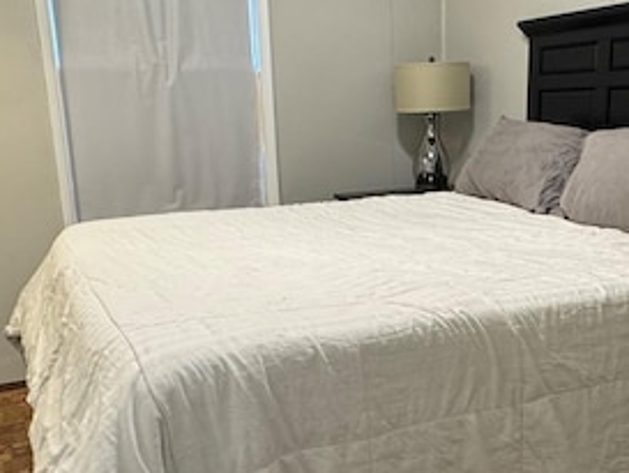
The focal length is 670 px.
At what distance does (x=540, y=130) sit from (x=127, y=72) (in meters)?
1.95

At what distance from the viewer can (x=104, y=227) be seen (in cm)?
248

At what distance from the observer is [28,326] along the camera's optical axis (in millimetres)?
2253

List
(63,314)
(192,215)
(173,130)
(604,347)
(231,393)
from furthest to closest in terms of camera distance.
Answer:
(173,130)
(192,215)
(63,314)
(604,347)
(231,393)

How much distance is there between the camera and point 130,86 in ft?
11.1

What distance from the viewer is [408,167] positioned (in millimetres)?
4005

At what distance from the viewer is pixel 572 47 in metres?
2.95

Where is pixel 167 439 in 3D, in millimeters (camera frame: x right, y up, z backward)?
(-223, -316, -1057)

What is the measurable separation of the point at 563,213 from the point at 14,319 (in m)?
2.04

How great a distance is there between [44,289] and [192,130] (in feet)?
5.13

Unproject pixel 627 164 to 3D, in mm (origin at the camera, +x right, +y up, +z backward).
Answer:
(1026, 232, -2103)

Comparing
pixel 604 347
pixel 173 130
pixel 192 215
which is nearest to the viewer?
pixel 604 347

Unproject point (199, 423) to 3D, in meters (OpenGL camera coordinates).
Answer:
(-0.18, -0.30, -1.08)

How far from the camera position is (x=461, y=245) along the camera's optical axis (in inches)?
77.3

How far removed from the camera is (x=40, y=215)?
3242 millimetres

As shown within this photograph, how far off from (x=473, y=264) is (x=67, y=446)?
1015mm

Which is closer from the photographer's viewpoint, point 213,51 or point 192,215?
point 192,215

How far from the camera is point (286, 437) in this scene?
1.14 metres

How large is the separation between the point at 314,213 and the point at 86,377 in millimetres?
1518

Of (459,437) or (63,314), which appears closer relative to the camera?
(459,437)

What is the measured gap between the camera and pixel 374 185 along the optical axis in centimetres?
394

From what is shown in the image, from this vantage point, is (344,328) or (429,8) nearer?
(344,328)

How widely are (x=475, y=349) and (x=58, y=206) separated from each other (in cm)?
250
